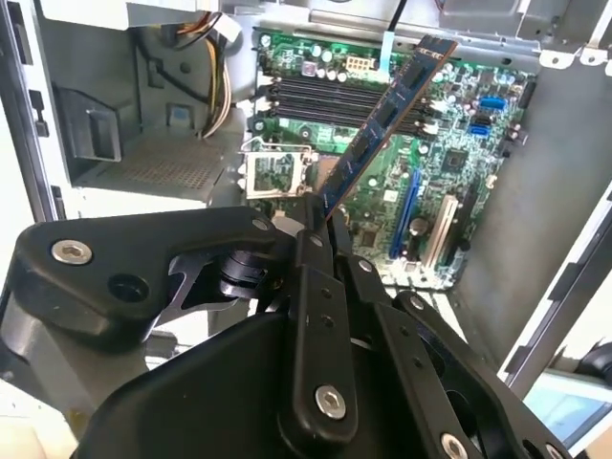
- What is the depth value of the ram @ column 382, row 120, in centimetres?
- Maybe 13.8 centimetres.
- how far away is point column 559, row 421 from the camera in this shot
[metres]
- Point column 559, row 421 sits about 0.529 metres away.
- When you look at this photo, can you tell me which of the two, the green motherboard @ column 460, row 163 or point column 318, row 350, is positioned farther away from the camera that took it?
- Probably the green motherboard @ column 460, row 163.
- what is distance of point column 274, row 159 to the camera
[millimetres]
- Its depth is about 369 millimetres.
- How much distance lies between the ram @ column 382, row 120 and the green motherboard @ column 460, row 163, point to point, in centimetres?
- ~26.2 centimetres
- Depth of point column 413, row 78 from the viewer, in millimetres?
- Somewhere near 132 millimetres.
